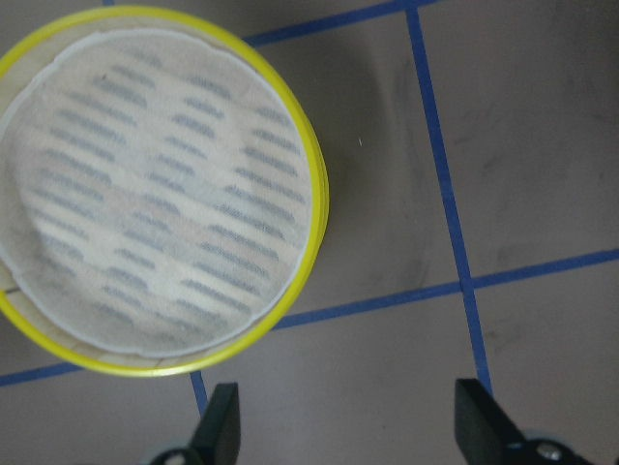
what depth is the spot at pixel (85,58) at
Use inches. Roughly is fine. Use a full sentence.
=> The camera is separated from the spot at pixel (85,58) by 11 inches.
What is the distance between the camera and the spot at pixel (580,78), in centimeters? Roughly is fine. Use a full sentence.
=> From the lens, the spot at pixel (580,78) is about 36 centimeters away.
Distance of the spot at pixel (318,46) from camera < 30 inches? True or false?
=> True.
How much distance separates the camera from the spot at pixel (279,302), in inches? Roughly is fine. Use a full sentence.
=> The spot at pixel (279,302) lies at roughly 10 inches from the camera.
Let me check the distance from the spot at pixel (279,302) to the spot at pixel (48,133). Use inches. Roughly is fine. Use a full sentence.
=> Taking depth into account, the spot at pixel (279,302) and the spot at pixel (48,133) are 7 inches apart.
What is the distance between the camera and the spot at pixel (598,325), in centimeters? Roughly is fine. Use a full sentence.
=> The camera is separated from the spot at pixel (598,325) by 37 centimeters.
